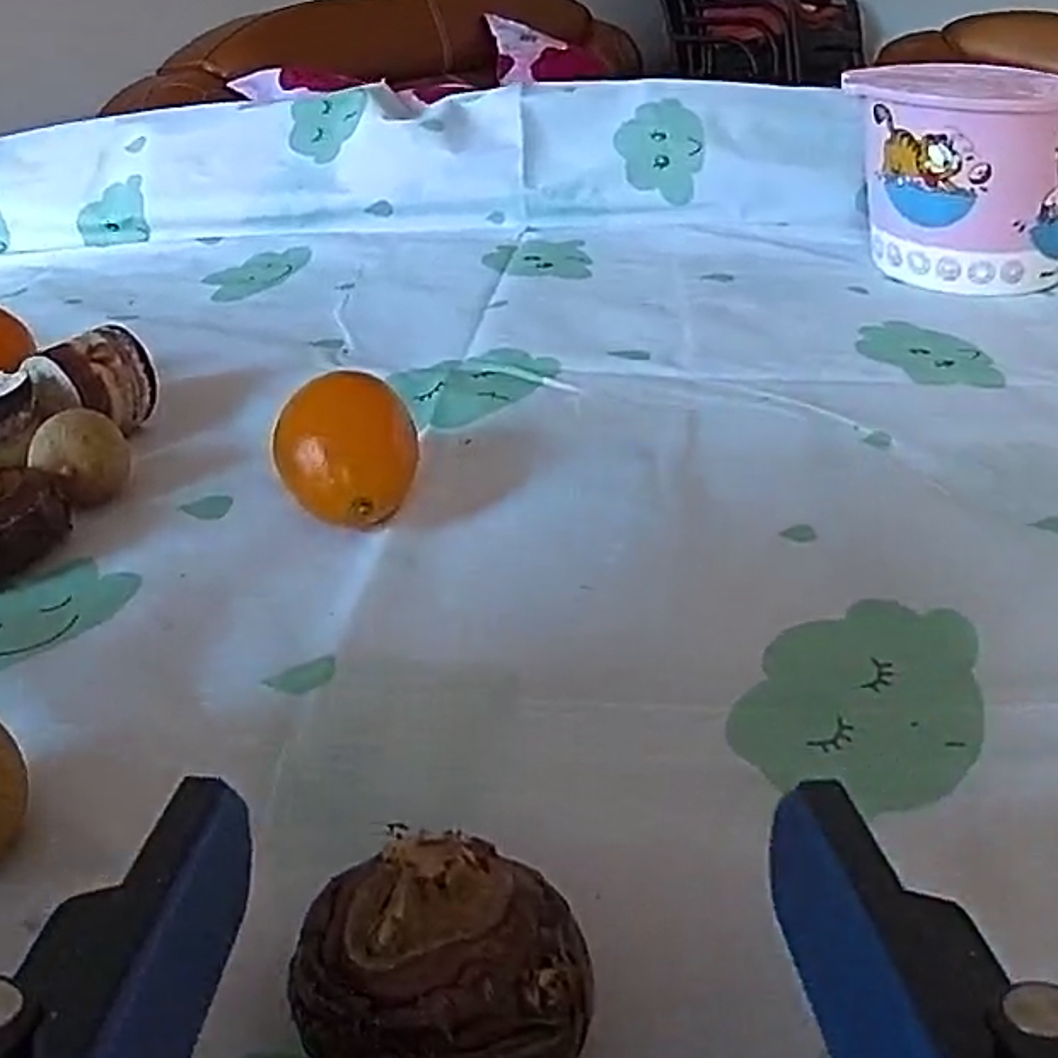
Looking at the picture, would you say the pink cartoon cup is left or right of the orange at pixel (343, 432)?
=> Right
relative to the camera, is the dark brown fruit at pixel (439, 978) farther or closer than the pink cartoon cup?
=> Closer
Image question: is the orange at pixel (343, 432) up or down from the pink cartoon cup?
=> Down
